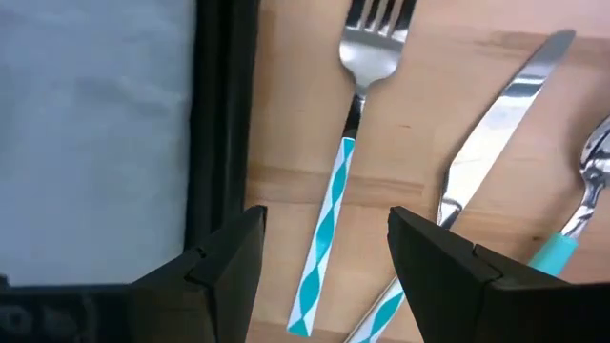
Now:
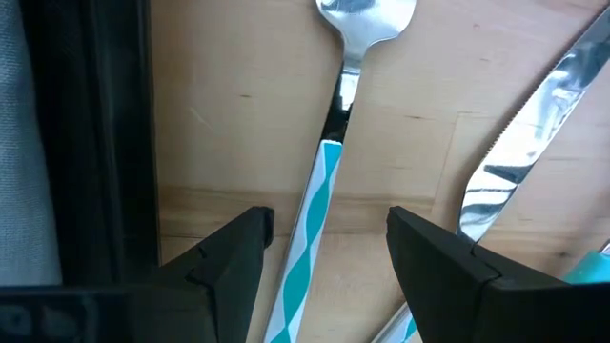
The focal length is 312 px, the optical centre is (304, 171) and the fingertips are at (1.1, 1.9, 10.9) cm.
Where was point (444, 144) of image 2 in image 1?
[428, 144]
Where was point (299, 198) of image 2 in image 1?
[329, 177]
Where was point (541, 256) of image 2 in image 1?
[517, 239]
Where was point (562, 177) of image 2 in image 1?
[522, 172]
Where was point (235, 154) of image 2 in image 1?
[292, 146]
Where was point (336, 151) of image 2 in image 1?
[351, 144]
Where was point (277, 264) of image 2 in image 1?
[313, 222]
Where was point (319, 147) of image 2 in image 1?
[341, 142]
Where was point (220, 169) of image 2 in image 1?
[282, 153]
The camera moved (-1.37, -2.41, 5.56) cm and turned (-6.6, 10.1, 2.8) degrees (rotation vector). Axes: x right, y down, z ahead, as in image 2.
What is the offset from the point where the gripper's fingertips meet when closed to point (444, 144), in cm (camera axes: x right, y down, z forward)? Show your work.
In image 1: (428, 144)
Lens distortion: small
With the camera's turn undone = (428, 144) rotated by (6.6, -10.1, -2.8) degrees = (367, 105)
Disparity in x = 367 - 444 = -77 px
Pixels from centre = 367 - 304 = 63 px
Depth = (focal length * move right - pixels from centre * move ahead) / disparity = (312 * (-1.37) - 63 * 5.56) / (-77) = (-427.44 - 350.28) / (-77) = -777.72 / (-77) = 10.1 cm
Right of the camera = (x - centre x) * depth / focal length = (444 - 304) * 10.1 / 312 = 4.5 cm
Down from the camera = (y - centre y) * depth / focal length = (144 - 171) * 10.1 / 312 = -0.9 cm
Offset = (right, down, depth) - fingertips = (4.5, -0.9, 10.1) - (1.1, 1.9, 10.9) = (3.4, -2.8, -0.8) cm
Between the fingers? no
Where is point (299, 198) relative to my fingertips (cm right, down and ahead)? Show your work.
In image 1: (329, 177)
Lens distortion: small
With the camera's turn undone = (329, 177) rotated by (6.6, -10.1, -2.8) degrees = (273, 141)
Disparity in y = 141 - 198 = -57 px
Pixels from centre = 141 - 171 = -30 px
Depth = (focal length * move down - pixels from centre * move ahead) / disparity = (312 * (-2.41) - (-30) * 5.56) / (-57) = (-751.92 - (-166.8)) / (-57) = -585.12 / (-57) = 10.3 cm
Right of the camera = (x - centre x) * depth / focal length = (299 - 304) * 10.3 / 312 = -0.2 cm
Down from the camera = (y - centre y) * depth / focal length = (198 - 171) * 10.3 / 312 = 0.9 cm
Offset = (right, down, depth) - fingertips = (-0.2, 0.9, 10.3) - (1.1, 1.9, 10.9) = (-1.3, -1.0, -0.6) cm
Between the fingers? maybe
